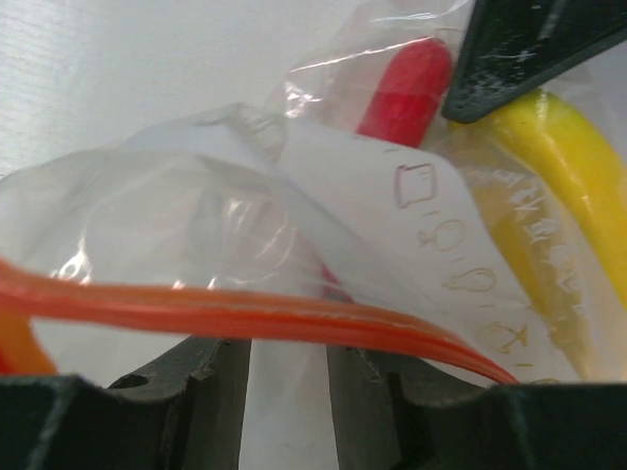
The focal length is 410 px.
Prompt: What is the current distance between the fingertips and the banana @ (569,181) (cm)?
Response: around 11.6 centimeters

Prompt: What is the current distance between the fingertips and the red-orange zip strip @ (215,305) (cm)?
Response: around 4.0 centimeters

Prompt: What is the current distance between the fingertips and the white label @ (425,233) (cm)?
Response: around 5.9 centimeters

